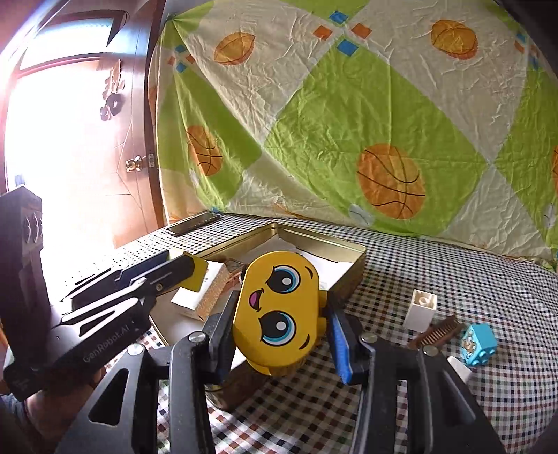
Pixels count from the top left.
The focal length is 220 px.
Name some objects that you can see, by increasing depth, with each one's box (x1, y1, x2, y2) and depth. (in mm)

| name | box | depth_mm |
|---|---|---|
| metal tin box | [151, 222, 366, 411] | 142 |
| brown comb | [407, 314, 465, 349] | 179 |
| white toy block | [403, 289, 437, 332] | 190 |
| white small box | [171, 261, 231, 321] | 226 |
| black smartphone | [166, 212, 220, 236] | 543 |

